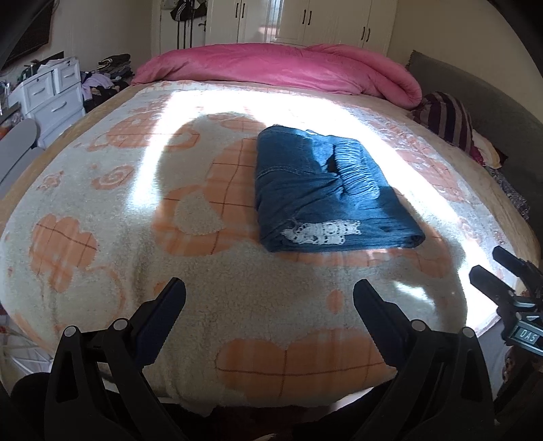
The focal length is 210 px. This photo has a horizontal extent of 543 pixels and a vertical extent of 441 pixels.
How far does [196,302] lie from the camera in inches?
5.87

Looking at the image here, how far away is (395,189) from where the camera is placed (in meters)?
0.29

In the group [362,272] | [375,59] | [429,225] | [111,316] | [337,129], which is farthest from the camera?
[375,59]

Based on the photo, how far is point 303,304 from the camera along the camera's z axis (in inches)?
6.28

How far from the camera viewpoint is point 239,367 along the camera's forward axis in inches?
5.04

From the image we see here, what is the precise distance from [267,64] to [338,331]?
2.899 ft

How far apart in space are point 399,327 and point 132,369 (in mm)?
96

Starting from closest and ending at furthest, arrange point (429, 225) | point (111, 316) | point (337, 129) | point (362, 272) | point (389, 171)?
point (111, 316), point (362, 272), point (429, 225), point (389, 171), point (337, 129)

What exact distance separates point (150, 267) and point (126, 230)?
0.186 ft

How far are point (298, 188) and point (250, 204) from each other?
64mm

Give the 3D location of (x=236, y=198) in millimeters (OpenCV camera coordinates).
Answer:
(-37, -29, 226)

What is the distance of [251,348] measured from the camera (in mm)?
136

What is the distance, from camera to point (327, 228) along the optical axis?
18.1cm

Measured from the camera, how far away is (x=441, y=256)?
0.664 ft

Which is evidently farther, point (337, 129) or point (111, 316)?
point (337, 129)

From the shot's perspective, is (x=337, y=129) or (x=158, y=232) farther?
(x=337, y=129)

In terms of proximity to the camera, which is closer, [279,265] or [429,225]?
[279,265]

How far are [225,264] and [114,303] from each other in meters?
0.11

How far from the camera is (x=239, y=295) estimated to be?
158mm

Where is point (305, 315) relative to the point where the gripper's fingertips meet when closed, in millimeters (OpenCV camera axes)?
(29, 38, 24)

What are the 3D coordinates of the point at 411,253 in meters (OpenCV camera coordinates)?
(0.166, 0.033, 0.202)

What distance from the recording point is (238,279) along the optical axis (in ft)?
0.55

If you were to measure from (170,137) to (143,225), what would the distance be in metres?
0.20

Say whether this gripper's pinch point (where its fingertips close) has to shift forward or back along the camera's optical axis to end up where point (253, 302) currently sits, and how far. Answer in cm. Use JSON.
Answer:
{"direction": "forward", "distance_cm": 2.6}

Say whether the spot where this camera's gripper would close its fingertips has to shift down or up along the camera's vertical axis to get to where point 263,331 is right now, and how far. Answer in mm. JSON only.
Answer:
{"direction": "down", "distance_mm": 46}

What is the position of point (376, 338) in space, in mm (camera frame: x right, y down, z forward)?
(49, 52, 76)

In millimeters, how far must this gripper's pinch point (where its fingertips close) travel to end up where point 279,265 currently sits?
51
